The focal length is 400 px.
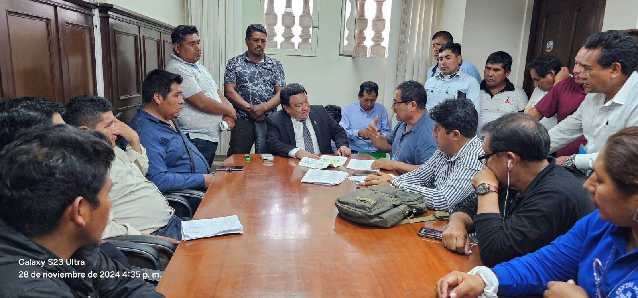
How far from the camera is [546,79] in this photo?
3.51 meters

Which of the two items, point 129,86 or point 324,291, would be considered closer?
point 324,291

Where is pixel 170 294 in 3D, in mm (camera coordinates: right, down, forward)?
(-479, 467, 1289)

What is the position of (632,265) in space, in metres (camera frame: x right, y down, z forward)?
(0.87, 0.32, 1.12)

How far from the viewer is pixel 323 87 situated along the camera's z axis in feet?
19.4

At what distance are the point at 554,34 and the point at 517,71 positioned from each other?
0.58 meters

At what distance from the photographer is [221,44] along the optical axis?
5.31m

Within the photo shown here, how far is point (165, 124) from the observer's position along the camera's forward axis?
108 inches

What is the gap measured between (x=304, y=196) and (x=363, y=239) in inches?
24.5

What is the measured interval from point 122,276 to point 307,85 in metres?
4.79

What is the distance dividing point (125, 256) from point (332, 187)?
49.2 inches

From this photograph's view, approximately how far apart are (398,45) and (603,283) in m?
4.43

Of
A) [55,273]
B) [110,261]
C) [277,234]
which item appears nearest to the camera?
[55,273]

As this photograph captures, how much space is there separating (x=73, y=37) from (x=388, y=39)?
3.87m

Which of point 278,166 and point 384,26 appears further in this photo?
point 384,26

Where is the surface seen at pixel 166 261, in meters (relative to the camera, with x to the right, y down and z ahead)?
(-0.70, 0.51, 1.83)

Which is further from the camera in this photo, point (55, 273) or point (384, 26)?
point (384, 26)

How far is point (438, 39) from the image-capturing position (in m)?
4.40

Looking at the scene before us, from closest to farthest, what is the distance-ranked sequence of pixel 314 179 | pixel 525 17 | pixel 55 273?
1. pixel 55 273
2. pixel 314 179
3. pixel 525 17

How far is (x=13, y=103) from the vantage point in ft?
5.02

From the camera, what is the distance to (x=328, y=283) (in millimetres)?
1361

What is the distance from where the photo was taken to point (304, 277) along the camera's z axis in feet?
4.58

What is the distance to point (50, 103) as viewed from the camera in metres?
1.68
